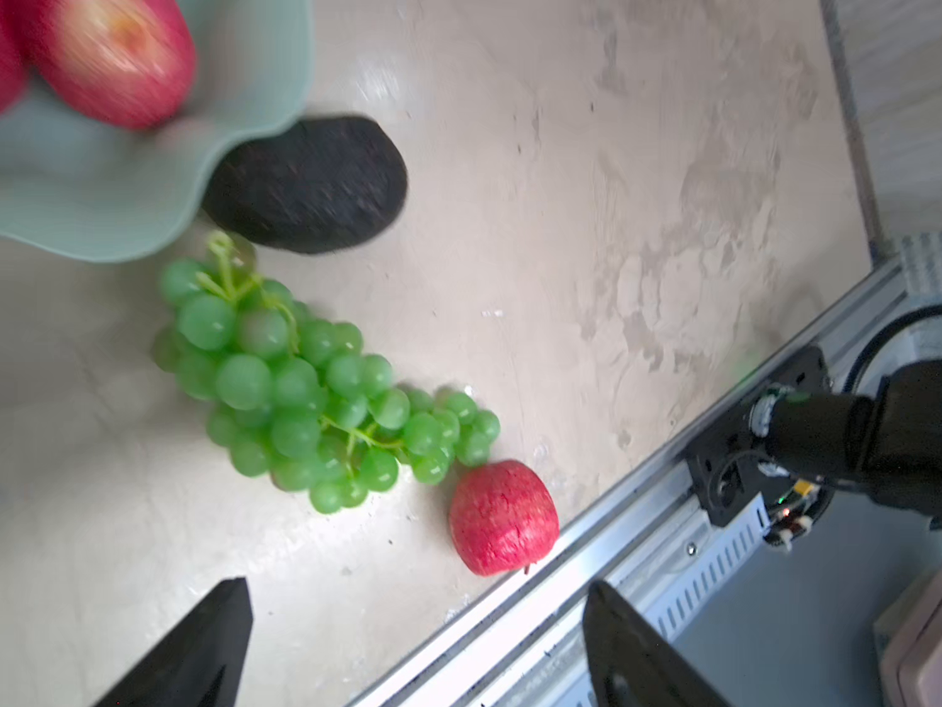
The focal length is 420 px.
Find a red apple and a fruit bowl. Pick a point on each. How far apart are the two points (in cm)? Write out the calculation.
Red apple: pixel (501, 512), depth ≈ 20.6 cm
Fruit bowl: pixel (61, 181), depth ≈ 16.6 cm
Gap in the image plane ≈ 22.5 cm
Depth gap = 20.6 − 16.6 = 4.0 cm
Total distance = √(gap in the image plane² + depth gap²) = √(22.5² + 4.0²) = 22.9 cm
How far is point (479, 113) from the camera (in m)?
0.26
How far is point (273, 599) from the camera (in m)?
0.21
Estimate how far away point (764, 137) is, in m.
0.38
